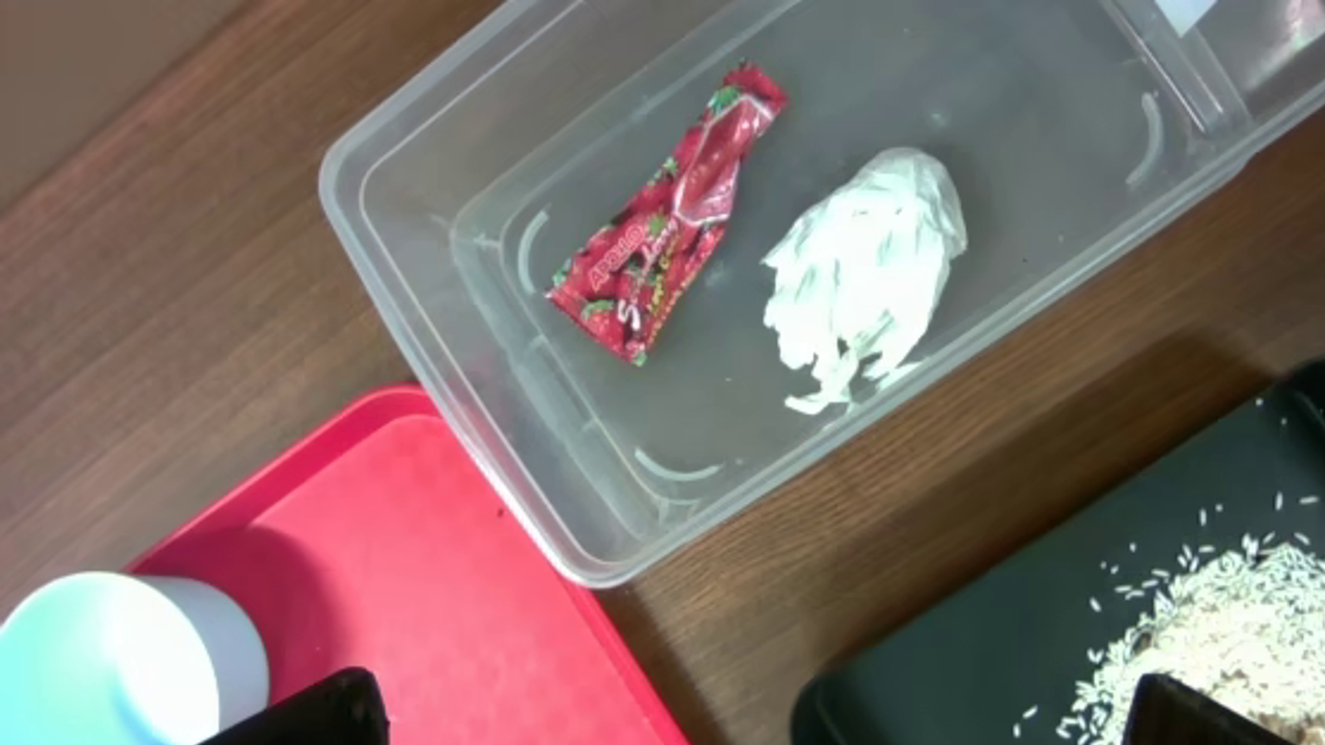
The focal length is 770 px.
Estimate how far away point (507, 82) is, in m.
0.284
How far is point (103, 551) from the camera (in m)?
0.394
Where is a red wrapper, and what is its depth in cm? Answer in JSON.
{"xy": [667, 220], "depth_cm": 33.9}
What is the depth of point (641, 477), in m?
0.357
